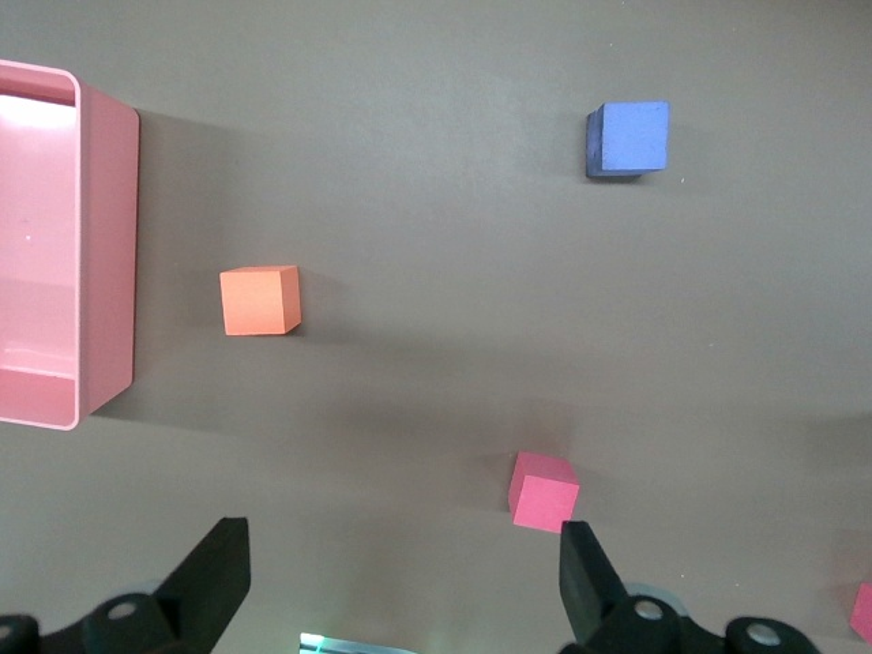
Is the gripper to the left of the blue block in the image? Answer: Yes.
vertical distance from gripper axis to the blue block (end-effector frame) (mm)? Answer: Up by 214 mm.
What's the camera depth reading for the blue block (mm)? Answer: 472 mm.
